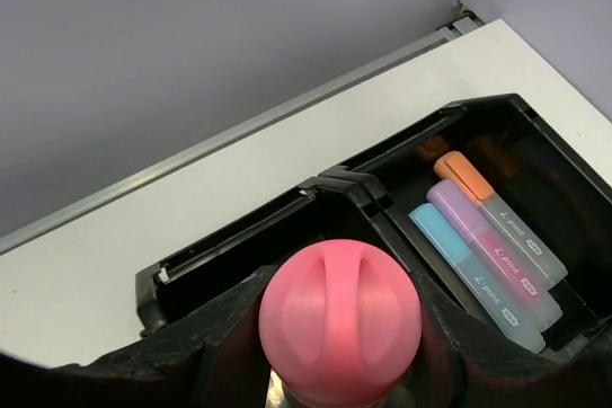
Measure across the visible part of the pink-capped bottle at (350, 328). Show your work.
Physical size ~ 3.9 cm
Edges: (271, 367), (417, 296)
Size in pixels = sqrt((417 - 271)**2 + (367 - 296)**2) = 162 px
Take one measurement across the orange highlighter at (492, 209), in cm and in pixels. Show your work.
Physical size ~ 11.6 cm
Edges: (442, 156), (559, 280)
Size in pixels = sqrt((559 - 442)**2 + (280 - 156)**2) = 170 px
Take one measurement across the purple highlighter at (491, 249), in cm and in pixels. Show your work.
Physical size ~ 11.7 cm
Edges: (436, 185), (554, 323)
Size in pixels = sqrt((554 - 436)**2 + (323 - 185)**2) = 182 px
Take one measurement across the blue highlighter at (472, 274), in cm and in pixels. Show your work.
Physical size ~ 11.8 cm
Edges: (415, 209), (540, 350)
Size in pixels = sqrt((540 - 415)**2 + (350 - 209)**2) = 188 px
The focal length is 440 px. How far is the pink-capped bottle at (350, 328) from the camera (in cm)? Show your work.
Distance from the camera = focal length * physical size / size in pixels = 440 * 3.9 / 162 = 10.6 cm
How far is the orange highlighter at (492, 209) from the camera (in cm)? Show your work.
Distance from the camera = focal length * physical size / size in pixels = 440 * 11.6 / 170 = 30.0 cm
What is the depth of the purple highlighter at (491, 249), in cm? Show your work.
Distance from the camera = focal length * physical size / size in pixels = 440 * 11.7 / 182 = 28.3 cm
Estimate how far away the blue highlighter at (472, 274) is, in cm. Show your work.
Distance from the camera = focal length * physical size / size in pixels = 440 * 11.8 / 188 = 27.6 cm
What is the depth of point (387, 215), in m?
0.225
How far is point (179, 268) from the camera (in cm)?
23.7
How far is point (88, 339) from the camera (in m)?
0.255
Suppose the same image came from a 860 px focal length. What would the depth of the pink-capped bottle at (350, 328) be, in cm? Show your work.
Distance from the camera = focal length * physical size / size in pixels = 860 * 3.9 / 162 = 20.7 cm
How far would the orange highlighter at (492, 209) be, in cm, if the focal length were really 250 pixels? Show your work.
Distance from the camera = focal length * physical size / size in pixels = 250 * 11.6 / 170 = 17.1 cm
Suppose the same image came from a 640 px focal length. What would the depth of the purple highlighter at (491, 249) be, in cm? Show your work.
Distance from the camera = focal length * physical size / size in pixels = 640 * 11.7 / 182 = 41.1 cm
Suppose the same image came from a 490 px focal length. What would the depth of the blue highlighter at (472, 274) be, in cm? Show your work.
Distance from the camera = focal length * physical size / size in pixels = 490 * 11.8 / 188 = 30.8 cm
